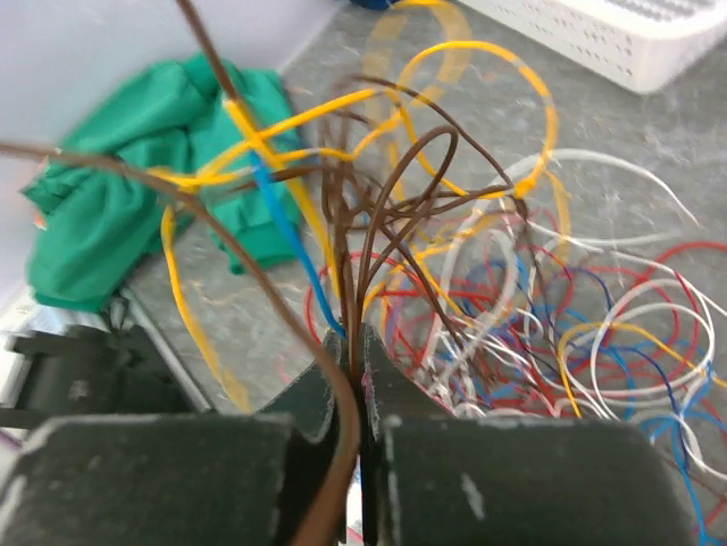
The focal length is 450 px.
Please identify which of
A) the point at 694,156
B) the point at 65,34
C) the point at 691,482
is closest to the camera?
the point at 691,482

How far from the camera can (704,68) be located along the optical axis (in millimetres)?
388

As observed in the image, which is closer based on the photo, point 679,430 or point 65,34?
point 679,430

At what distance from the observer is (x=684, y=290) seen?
1.059 feet

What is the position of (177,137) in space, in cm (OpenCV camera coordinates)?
(-21.5, -16.0, 51.7)

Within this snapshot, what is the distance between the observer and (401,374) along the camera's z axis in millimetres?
100

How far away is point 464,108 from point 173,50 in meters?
0.380

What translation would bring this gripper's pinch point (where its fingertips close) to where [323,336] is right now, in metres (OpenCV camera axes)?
(-0.033, 0.037, 0.263)

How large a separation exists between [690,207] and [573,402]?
0.182 meters

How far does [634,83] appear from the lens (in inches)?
15.09

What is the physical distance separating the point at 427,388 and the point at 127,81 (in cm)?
50.7

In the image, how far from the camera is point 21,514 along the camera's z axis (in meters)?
0.030

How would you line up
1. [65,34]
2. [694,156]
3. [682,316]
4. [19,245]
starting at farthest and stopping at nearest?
[19,245], [65,34], [694,156], [682,316]

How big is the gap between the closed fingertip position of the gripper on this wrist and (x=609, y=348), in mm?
254

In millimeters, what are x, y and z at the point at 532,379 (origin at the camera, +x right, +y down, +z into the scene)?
(128, 79, 332)

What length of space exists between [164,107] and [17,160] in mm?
196

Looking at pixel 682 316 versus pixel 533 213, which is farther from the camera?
pixel 533 213

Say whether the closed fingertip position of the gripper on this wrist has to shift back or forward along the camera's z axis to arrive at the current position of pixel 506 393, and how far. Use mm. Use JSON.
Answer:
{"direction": "forward", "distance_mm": 185}

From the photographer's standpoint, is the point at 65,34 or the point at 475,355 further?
the point at 65,34

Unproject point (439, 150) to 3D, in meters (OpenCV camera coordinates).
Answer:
(0.079, -0.126, 0.453)

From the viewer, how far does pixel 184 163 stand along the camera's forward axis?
1.690 ft

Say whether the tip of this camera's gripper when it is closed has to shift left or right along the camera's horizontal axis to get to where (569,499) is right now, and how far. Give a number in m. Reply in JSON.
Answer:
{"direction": "right", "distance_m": 0.016}

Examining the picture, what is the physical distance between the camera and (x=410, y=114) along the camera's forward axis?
0.486 m

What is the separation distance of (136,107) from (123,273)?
19.4cm

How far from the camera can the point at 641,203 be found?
360 mm

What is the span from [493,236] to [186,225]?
1.180 ft

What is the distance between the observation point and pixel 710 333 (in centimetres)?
30.6
